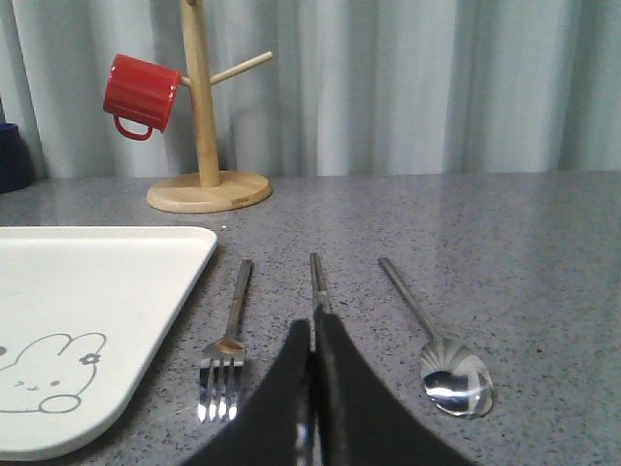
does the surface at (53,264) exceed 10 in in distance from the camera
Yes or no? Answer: Yes
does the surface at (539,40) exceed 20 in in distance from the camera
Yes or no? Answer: Yes
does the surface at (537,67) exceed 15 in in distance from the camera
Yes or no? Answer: Yes
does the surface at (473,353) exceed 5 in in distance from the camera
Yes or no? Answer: Yes
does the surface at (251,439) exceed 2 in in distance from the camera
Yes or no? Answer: Yes
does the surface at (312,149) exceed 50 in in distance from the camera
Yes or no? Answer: No
